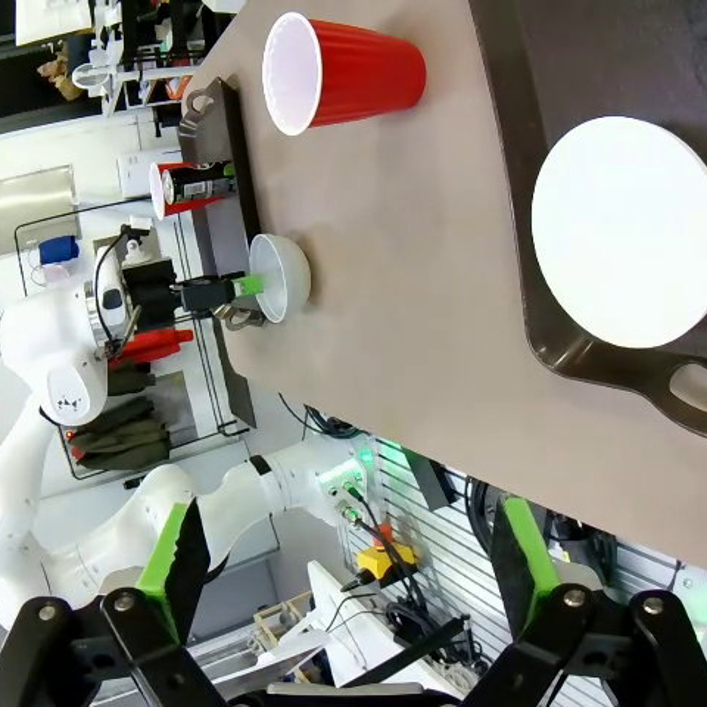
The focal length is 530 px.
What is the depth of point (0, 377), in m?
3.810
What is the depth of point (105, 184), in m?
3.912
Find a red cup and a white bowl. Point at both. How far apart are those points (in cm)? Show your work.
Red cup: at (329, 72), depth ≈ 32.7 cm
White bowl: at (277, 258), depth ≈ 62.3 cm
Difference in the image plane ≈ 9.9 cm
Depth difference = 62.3 - 32.7 = 29.6 cm
Total distance = √(difference in the image plane² + depth difference²) = √(9.9² + 29.6²) = 31.2 cm
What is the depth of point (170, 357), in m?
4.662
